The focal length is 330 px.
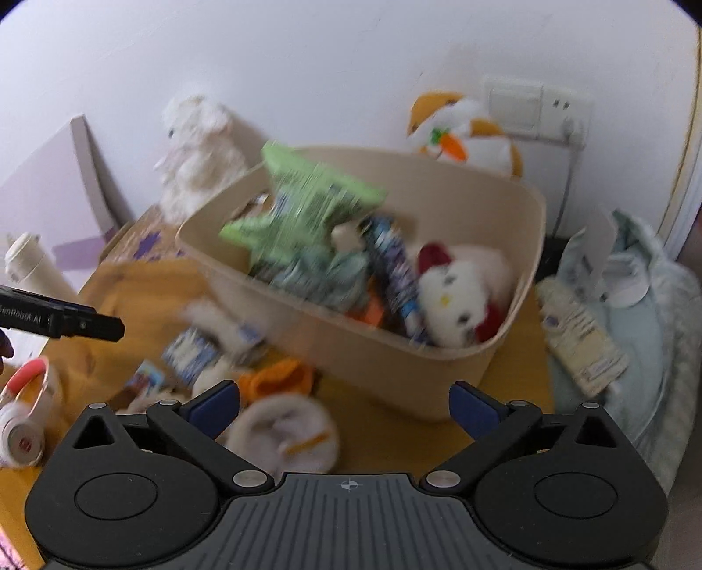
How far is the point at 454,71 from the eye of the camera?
1.183 ft

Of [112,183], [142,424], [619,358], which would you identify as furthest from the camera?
[112,183]

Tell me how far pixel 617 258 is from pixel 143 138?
2.517ft

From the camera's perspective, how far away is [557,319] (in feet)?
1.090

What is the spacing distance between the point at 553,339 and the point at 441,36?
0.421 m

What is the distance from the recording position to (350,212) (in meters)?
0.258

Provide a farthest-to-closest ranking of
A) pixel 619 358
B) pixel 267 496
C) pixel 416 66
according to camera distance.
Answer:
1. pixel 416 66
2. pixel 619 358
3. pixel 267 496

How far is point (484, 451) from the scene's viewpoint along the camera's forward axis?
0.065 metres

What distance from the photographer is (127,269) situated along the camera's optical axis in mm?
425

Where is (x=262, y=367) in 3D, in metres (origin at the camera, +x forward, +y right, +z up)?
(0.280, -0.086, -0.055)

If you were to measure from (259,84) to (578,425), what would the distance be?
0.516m

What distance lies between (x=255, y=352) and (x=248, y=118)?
1.203 ft

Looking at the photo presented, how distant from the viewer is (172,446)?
0.066m

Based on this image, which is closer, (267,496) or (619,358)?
(267,496)

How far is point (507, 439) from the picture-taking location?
0.225 feet

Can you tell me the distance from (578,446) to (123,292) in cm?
52.4

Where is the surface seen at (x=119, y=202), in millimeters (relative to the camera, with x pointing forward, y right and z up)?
(524, -501, 216)

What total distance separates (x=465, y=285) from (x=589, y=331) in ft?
0.743

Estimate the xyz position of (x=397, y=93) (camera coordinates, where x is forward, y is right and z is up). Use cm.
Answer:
(39.3, 5.6, 30.5)

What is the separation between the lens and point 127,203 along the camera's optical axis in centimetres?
52.9

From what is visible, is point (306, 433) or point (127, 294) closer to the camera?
point (306, 433)

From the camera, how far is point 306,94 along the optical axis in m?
0.398
